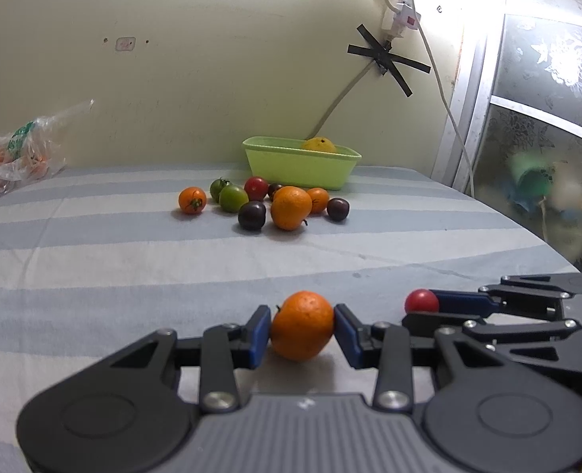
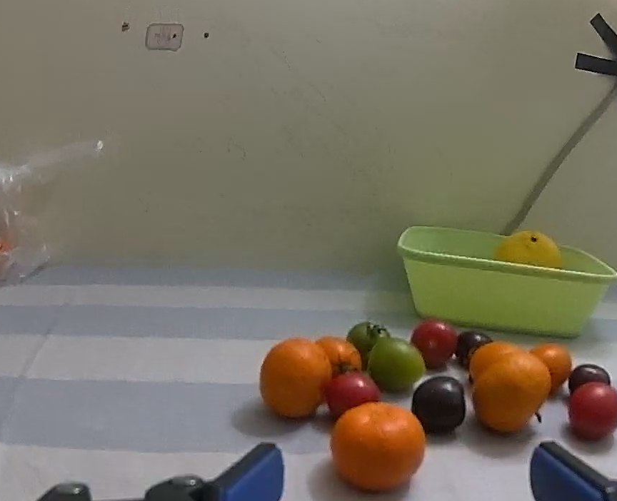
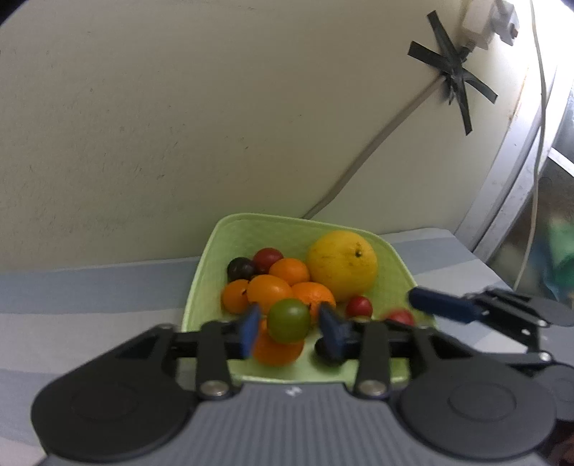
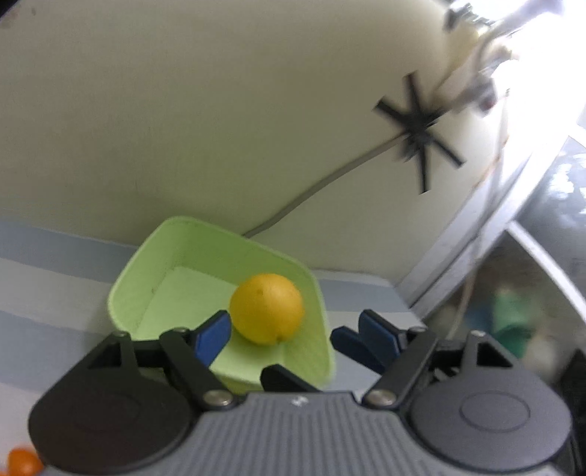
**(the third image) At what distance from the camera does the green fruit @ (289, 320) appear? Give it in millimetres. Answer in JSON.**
{"result_mm": 148}

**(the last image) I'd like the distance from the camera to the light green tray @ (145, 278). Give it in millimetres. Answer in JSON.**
{"result_mm": 210}

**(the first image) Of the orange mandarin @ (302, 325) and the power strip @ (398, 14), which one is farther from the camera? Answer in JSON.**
{"result": "power strip"}

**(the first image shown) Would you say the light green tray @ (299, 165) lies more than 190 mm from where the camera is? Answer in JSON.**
{"result": true}

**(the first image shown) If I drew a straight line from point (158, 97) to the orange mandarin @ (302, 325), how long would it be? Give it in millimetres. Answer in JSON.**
{"result_mm": 475}

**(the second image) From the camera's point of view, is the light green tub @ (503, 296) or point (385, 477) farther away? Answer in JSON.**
{"result": "light green tub @ (503, 296)"}

